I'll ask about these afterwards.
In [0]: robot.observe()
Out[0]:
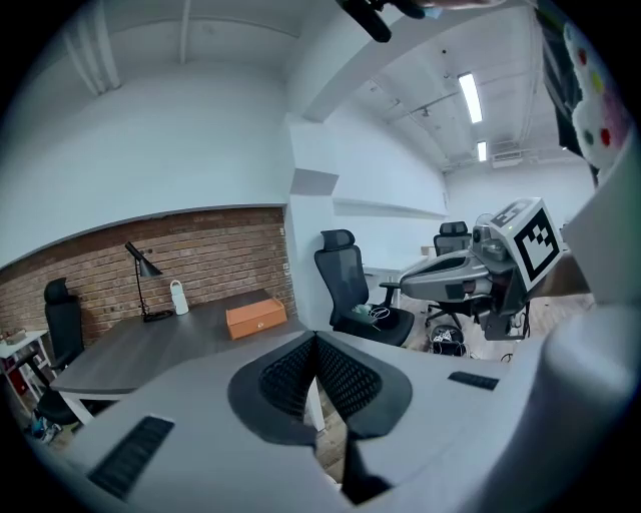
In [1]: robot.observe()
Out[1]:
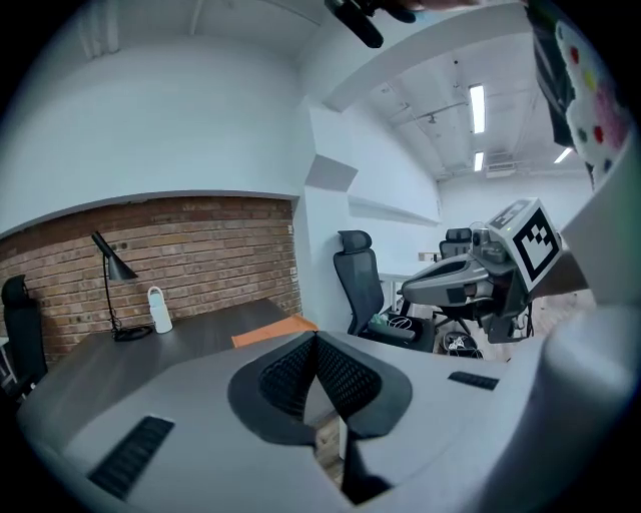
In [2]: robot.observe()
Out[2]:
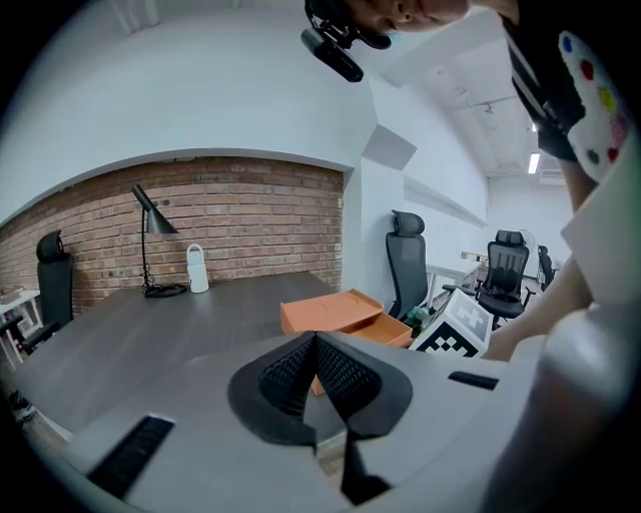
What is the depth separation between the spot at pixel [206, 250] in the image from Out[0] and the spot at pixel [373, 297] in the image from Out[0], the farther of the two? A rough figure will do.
965 mm
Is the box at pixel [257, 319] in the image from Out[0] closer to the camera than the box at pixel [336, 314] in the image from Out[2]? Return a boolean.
false
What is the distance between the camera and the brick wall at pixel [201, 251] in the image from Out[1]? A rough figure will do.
759 mm
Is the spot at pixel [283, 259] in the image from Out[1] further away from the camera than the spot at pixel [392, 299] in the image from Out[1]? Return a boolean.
false
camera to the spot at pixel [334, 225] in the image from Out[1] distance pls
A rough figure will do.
1133 mm
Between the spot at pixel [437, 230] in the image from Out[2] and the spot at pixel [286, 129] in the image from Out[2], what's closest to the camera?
the spot at pixel [286, 129] in the image from Out[2]
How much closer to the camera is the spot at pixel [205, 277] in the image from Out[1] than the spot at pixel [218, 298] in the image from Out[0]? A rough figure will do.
273 mm
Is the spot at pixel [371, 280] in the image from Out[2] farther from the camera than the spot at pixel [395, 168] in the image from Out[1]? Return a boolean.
false
